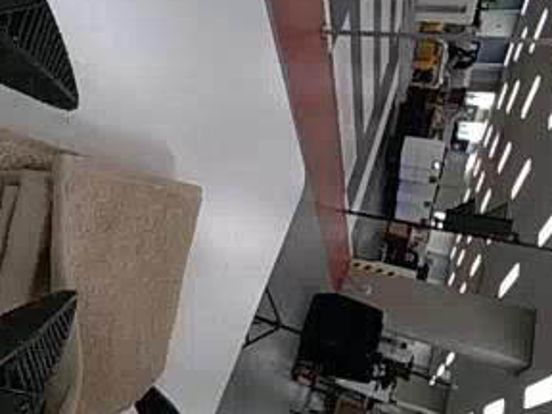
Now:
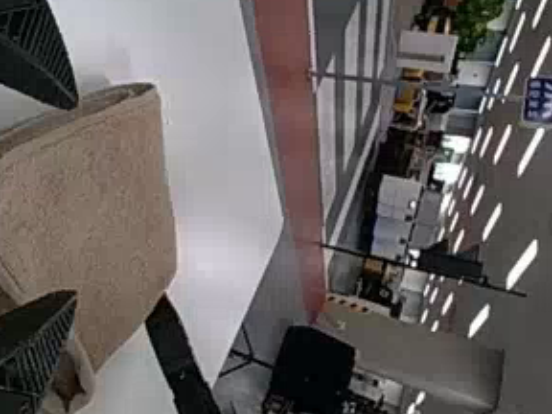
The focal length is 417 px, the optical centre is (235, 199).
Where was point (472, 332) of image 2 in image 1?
[502, 292]
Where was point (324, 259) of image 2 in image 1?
[348, 226]
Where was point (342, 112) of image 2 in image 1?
[359, 73]
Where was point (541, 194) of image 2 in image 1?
out of view
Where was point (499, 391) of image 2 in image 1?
[532, 350]
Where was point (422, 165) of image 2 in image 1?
[445, 124]
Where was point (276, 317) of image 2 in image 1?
[301, 284]
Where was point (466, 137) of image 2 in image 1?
[491, 92]
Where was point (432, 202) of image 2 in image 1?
[456, 162]
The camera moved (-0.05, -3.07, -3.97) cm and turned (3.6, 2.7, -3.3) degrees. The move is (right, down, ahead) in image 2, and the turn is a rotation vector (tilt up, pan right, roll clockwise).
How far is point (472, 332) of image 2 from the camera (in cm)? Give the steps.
Match in image 1: (502, 292)
Lens distortion: small
Corrected for the turn = (502, 292) rotated by (-3.6, -2.7, 3.3) degrees = (473, 331)
Shift in x = 473 - 472 = 1 px, too small to triangulate
Depth by eye: about 697.3 cm
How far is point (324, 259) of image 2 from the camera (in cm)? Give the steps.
Match in image 1: (348, 226)
Lens distortion: small
Corrected for the turn = (348, 226) rotated by (-3.6, -2.7, 3.3) degrees = (325, 258)
Shift in x = 325 - 324 = 1 px, too small to triangulate
Depth by eye: about 568.9 cm
